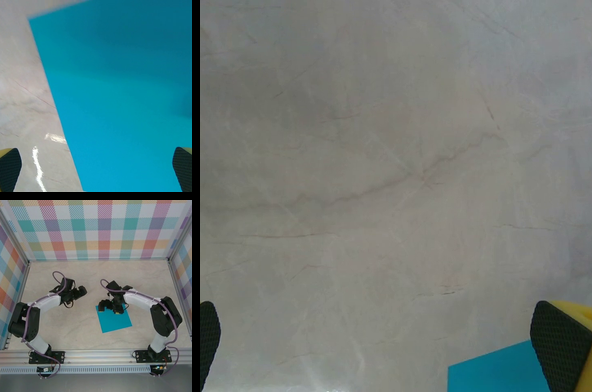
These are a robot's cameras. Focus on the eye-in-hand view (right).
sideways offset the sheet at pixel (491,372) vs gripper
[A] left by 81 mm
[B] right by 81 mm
[B]
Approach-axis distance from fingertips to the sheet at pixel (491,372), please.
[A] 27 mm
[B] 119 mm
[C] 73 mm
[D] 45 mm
[C]
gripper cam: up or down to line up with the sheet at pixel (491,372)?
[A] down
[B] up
[A]
